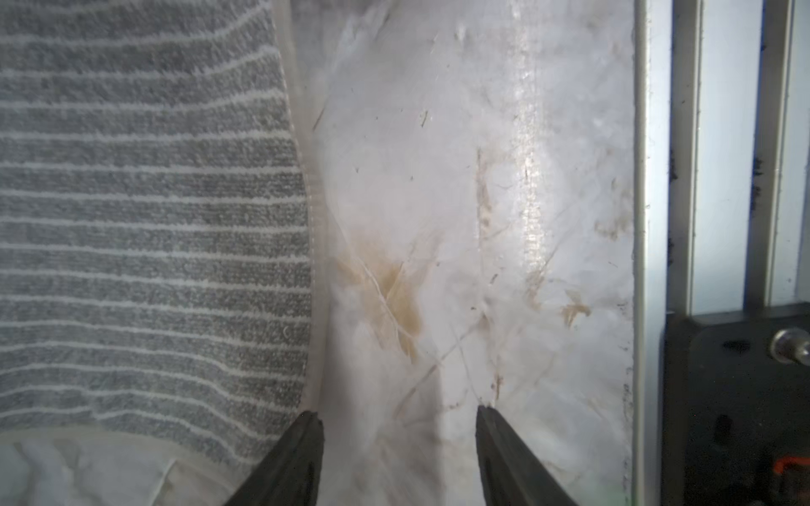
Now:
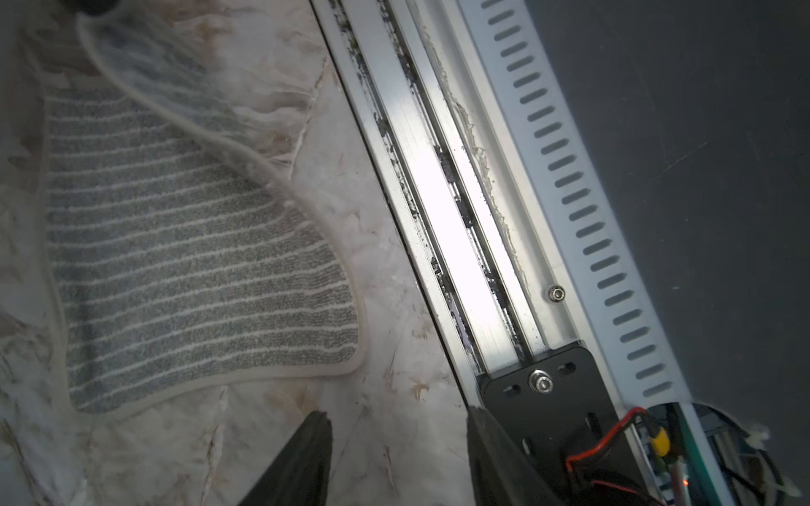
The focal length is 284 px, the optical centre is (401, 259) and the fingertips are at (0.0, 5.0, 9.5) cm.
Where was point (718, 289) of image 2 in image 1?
out of view
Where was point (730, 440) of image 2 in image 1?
out of view
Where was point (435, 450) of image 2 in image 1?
[567, 396]
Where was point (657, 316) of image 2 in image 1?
out of view
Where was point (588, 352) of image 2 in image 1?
out of view
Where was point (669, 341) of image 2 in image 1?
out of view
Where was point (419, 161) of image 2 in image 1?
out of view
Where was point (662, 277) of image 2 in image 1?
out of view
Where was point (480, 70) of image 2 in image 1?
out of view
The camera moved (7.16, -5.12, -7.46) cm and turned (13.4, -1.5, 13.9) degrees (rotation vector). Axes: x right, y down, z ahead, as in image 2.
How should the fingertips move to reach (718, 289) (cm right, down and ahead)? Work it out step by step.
Match in image 1: out of view, so can't triangulate
Estimated depth ≈ 17.5 cm
Right of the camera ≈ 19.7 cm
Down from the camera ≈ 1.7 cm
From the fingertips = (right, down, depth) - fingertips = (19.7, 1.7, 17.5) - (0.0, 5.0, 9.5) = (19.7, -3.3, 8.0) cm
If I closed now, would that point be between the fingertips? no
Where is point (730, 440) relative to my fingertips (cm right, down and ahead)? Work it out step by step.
Match in image 1: out of view, so can't triangulate
Estimated depth ≈ 17.1 cm
Right of the camera ≈ 20.0 cm
Down from the camera ≈ 10.2 cm
From the fingertips = (right, down, depth) - fingertips = (20.0, 10.2, 17.1) - (0.0, 5.0, 9.5) = (20.0, 5.2, 7.6) cm
If I closed now, would that point be between the fingertips? no
